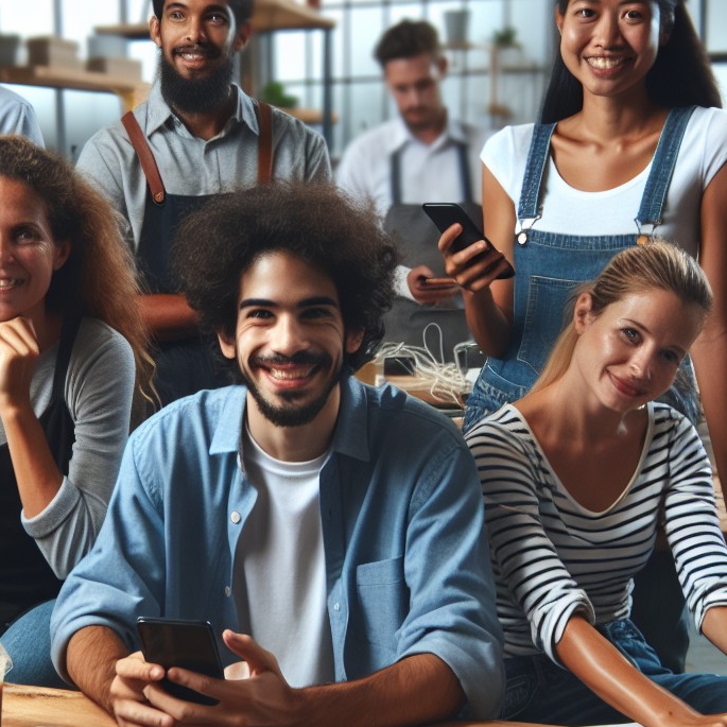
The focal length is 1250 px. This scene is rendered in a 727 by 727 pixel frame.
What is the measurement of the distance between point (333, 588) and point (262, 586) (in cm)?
10

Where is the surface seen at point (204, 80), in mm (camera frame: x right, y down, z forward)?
(-344, -614, 2667)

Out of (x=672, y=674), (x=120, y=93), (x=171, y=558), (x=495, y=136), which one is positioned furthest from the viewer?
(x=120, y=93)

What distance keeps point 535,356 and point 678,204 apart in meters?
0.36

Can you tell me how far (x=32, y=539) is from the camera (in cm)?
204

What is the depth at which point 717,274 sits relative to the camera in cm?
214

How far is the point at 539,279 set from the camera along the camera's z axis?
2.20 m

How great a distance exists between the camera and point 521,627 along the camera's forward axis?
183cm

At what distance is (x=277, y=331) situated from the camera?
1621 mm

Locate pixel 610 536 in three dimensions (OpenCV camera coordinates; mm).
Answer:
(374, 261, 1926)

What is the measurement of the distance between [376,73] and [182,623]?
8053mm

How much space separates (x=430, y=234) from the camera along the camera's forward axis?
13.8 feet

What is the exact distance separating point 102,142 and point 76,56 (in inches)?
151

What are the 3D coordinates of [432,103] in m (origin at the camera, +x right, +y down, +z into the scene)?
(0.27, -1.01, 4.82)

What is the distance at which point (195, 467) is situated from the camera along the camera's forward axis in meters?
1.65

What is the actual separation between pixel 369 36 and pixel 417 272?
22.8 ft

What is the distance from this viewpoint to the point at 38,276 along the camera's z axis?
6.75 feet

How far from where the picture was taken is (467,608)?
58.6 inches

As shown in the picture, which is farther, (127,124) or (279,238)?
(127,124)

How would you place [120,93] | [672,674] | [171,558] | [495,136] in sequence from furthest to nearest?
1. [120,93]
2. [495,136]
3. [672,674]
4. [171,558]

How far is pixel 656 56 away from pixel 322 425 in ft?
3.27

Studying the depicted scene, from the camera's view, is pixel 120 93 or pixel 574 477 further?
pixel 120 93

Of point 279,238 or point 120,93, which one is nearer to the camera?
point 279,238
